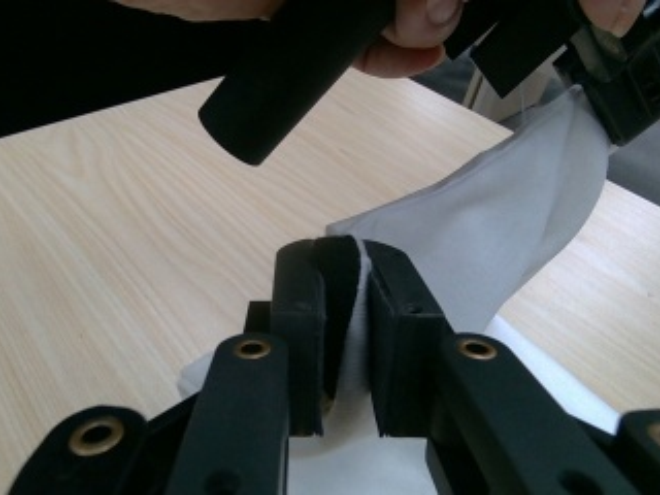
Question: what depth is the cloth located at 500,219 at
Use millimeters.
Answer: around 125 millimeters

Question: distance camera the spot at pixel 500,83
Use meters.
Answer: around 0.137 meters

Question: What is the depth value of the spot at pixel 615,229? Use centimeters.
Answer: around 36.0 centimeters

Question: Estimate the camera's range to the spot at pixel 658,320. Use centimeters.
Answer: around 29.9 centimeters

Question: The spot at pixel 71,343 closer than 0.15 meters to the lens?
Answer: no

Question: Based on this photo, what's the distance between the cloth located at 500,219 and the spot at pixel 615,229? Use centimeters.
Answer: around 29.1 centimeters

